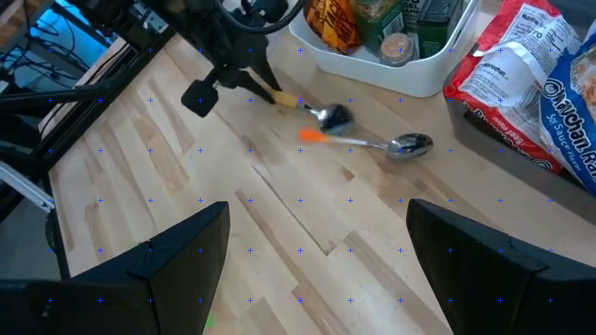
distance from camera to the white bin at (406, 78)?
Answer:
~12.9 inches
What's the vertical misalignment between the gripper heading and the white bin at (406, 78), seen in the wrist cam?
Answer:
up by 1.1 inches
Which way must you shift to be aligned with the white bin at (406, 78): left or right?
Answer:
right
